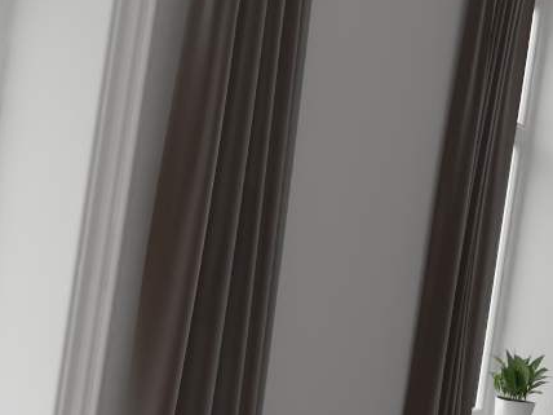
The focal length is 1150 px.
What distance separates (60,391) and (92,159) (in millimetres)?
473

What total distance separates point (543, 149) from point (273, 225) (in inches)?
112

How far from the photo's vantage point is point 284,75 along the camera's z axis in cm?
255

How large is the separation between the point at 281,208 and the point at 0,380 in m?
0.73

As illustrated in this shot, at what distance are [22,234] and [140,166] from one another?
29cm

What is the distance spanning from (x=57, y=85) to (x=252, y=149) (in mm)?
439

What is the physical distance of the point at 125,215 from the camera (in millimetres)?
2347

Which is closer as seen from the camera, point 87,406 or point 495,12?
point 87,406

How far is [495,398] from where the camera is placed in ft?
16.7

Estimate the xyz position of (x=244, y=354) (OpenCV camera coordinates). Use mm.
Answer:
(-69, 320, 2474)

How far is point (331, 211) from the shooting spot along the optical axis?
308cm

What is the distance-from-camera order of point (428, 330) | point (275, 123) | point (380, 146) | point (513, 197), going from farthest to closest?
point (513, 197) > point (428, 330) > point (380, 146) > point (275, 123)

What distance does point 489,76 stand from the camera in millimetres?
3699

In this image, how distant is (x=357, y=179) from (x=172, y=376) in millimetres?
1074

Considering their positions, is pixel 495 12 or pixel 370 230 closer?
pixel 370 230

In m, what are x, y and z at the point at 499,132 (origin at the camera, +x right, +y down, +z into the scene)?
(0.73, -0.24, 3.79)

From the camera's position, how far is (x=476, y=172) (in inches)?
147

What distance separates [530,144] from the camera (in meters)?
5.14

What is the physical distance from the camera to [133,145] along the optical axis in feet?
7.70

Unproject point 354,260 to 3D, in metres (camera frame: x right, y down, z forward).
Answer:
(0.22, 0.15, 3.22)

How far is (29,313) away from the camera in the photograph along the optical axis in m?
2.35

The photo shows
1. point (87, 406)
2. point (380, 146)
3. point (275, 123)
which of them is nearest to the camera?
point (87, 406)

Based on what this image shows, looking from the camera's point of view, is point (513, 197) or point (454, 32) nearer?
point (454, 32)
